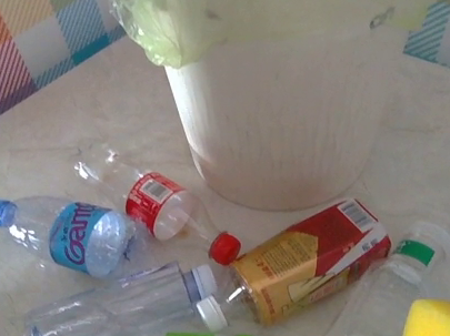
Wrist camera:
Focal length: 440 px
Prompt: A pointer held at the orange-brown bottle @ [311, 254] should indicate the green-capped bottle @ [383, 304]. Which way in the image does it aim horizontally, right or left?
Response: right

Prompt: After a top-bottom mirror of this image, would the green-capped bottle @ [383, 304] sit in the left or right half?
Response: right

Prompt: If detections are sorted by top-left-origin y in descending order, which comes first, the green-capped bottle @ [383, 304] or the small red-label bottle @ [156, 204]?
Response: the green-capped bottle

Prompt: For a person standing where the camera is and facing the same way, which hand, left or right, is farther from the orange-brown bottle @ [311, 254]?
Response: left

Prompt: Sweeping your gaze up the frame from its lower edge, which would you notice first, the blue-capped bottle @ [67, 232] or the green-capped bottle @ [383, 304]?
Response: the green-capped bottle

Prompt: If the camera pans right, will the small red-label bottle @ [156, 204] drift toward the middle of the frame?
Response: no

